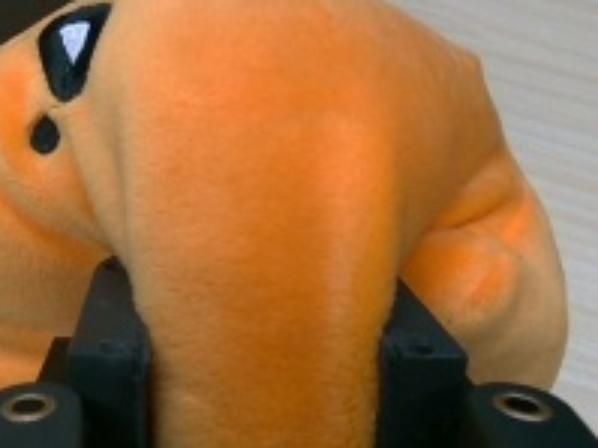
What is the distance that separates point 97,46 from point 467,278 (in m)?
0.063

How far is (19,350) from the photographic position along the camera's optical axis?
9.8 cm

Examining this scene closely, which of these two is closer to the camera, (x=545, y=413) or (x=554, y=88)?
(x=545, y=413)

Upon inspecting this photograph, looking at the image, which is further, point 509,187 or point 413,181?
point 509,187

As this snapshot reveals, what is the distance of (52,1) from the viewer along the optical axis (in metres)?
0.178

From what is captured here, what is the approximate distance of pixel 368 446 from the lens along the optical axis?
0.254 feet

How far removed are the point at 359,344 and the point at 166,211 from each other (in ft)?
0.089

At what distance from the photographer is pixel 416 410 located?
3.02 inches

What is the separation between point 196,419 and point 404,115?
4.7cm

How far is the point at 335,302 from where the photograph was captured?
77 mm

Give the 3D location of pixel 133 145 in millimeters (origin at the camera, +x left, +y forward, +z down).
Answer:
(20, 77, -9)

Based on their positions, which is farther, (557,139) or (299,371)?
(557,139)

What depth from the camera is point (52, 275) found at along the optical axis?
0.091 metres

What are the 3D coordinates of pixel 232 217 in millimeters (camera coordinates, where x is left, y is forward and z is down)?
(8, 76, -1)

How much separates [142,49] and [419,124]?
38 mm

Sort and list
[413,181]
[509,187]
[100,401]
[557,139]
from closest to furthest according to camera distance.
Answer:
[100,401] < [413,181] < [509,187] < [557,139]

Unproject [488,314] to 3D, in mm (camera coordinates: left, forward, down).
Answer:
(-27, 102, 14)

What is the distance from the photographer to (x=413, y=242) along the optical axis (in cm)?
10.2

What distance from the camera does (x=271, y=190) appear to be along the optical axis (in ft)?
0.252

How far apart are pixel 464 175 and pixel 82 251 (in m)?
0.061

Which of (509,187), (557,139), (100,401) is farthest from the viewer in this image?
(557,139)

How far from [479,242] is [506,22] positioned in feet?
0.861

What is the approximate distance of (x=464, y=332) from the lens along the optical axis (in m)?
0.101
